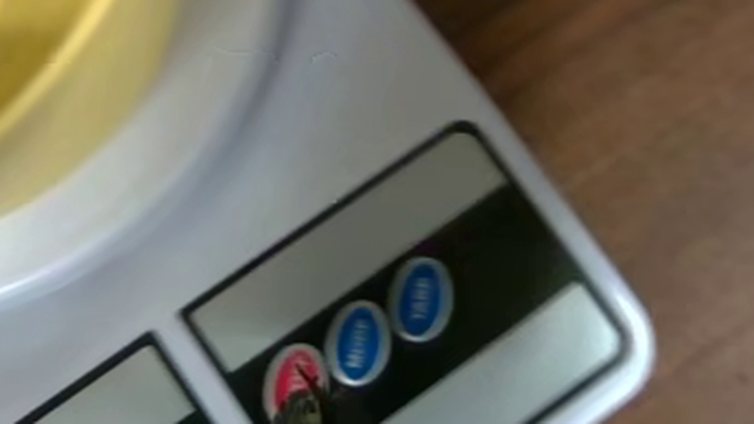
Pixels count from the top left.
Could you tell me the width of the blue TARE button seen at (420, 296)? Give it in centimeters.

1.2

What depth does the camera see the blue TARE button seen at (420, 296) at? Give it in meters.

0.136

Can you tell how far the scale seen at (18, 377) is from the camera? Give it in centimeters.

13.5

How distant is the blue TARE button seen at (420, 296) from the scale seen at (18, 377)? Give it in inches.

3.1

